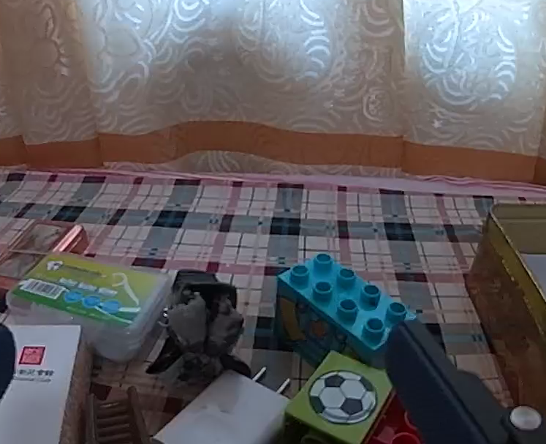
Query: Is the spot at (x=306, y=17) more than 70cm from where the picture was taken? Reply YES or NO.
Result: NO.
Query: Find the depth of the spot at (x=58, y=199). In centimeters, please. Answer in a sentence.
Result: The z-distance from the camera to the spot at (x=58, y=199) is 34.7cm.
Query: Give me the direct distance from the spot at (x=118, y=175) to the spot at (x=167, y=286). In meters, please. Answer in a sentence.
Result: A string stretched from the spot at (x=118, y=175) to the spot at (x=167, y=286) would measure 0.190m.
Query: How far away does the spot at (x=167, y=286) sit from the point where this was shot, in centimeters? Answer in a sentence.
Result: The distance between the lens and the spot at (x=167, y=286) is 22.8cm.
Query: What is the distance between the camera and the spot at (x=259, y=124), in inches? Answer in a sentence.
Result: Relative to the camera, the spot at (x=259, y=124) sits at a depth of 15.7in.
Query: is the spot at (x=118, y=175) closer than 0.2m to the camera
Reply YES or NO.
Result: NO.
